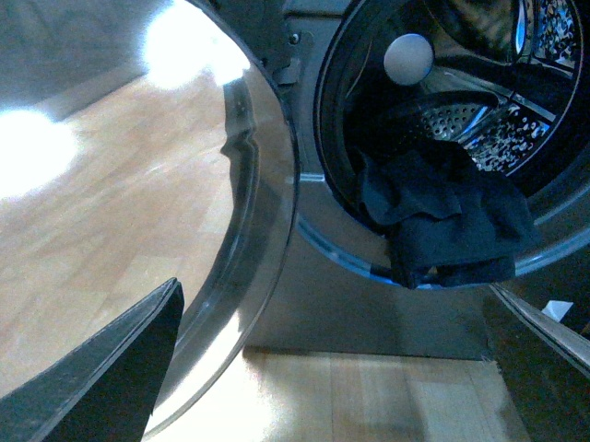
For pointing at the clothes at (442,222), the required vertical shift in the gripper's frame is down.
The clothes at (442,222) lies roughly 17.0 inches from the fingertips.
